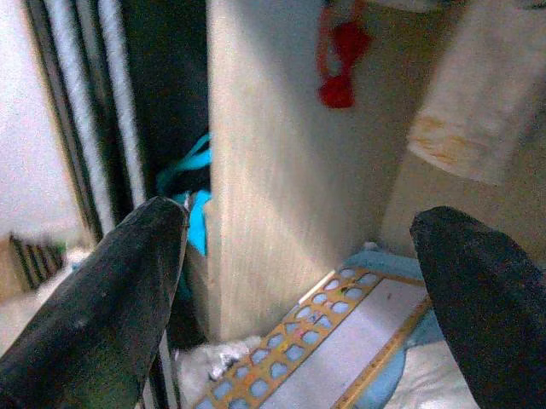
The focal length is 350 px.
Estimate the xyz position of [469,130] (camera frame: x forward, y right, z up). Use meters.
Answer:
(0.307, 0.175, 0.062)

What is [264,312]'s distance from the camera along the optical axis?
23.59 inches

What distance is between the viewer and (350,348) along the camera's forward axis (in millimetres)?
487

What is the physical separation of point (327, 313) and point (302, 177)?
0.232 metres

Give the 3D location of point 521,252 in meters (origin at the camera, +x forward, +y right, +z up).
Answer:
(0.069, 0.050, -0.010)

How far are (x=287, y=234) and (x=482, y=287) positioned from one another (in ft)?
1.529

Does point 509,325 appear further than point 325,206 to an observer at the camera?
No

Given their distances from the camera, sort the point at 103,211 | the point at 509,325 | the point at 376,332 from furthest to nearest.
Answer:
the point at 376,332, the point at 103,211, the point at 509,325

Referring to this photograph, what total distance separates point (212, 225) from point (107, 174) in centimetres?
16.7

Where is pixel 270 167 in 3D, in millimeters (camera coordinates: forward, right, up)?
(448, -4, 43)

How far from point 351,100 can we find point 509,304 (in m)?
0.431

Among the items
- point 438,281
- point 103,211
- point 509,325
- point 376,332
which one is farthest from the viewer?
point 376,332

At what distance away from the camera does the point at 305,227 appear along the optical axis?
0.547 m

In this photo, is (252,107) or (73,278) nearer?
(73,278)

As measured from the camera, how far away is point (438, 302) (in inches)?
3.38

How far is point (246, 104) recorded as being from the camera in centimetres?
38.8

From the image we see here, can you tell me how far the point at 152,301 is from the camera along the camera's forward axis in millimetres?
74

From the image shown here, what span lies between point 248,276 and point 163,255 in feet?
1.531

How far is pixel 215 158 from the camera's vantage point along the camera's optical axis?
40.8 cm

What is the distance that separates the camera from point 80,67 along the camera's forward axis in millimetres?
272

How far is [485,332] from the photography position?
0.068 meters

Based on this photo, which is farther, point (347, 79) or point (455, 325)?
point (347, 79)

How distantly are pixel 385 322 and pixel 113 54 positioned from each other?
47.6 cm
